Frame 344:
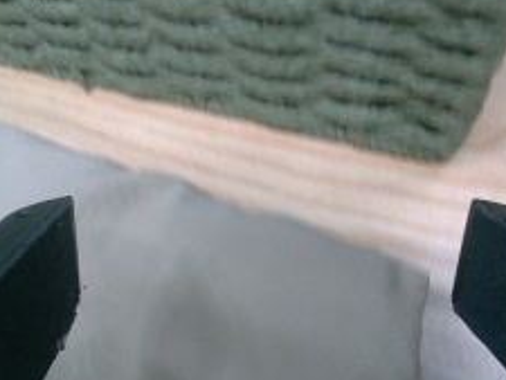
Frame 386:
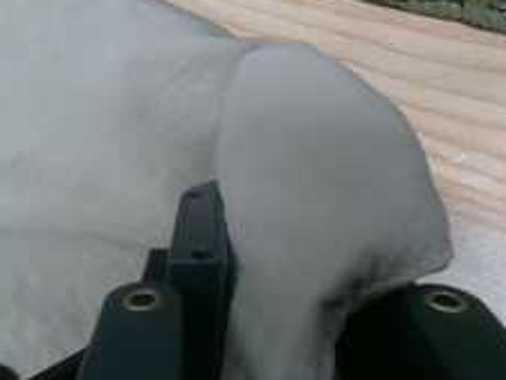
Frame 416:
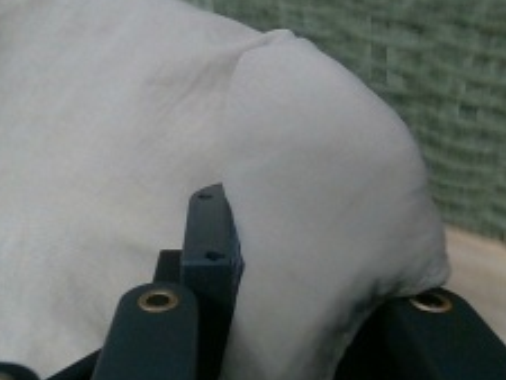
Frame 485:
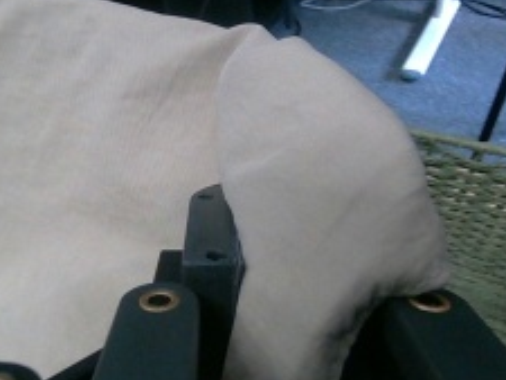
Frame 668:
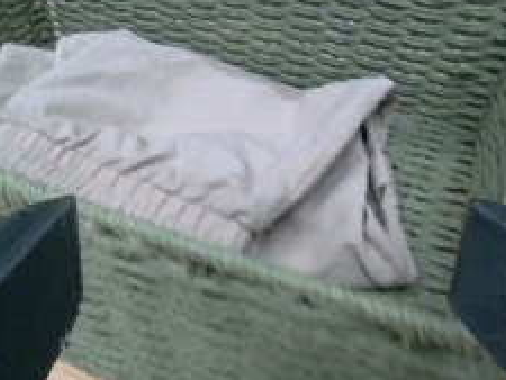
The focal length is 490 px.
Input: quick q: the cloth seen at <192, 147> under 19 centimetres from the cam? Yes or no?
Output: No.
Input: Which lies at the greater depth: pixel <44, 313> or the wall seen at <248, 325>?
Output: The wall seen at <248, 325>.
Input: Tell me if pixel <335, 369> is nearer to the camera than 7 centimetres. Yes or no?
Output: No.
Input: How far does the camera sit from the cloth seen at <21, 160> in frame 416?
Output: 15.4 centimetres.
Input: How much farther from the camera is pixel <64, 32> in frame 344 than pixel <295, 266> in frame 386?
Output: 9.5 centimetres.
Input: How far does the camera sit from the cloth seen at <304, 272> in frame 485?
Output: 7.7 centimetres.
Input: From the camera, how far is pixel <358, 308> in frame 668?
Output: 11.9 centimetres.
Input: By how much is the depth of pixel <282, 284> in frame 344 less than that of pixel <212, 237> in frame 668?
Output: 10.0 centimetres.
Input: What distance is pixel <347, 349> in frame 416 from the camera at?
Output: 7.9 centimetres.
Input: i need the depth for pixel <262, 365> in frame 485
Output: 7.5 centimetres.
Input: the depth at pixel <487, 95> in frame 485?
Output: 146.1 centimetres.
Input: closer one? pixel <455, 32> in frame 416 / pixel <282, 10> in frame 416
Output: Pixel <455, 32> in frame 416.
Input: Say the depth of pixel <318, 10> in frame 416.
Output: 15.4 centimetres.
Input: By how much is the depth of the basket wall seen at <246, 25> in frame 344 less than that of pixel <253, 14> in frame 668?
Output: 21.7 centimetres.
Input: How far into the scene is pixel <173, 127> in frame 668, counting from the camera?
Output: 32.8 centimetres.
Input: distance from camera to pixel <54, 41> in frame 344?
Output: 17.7 centimetres.
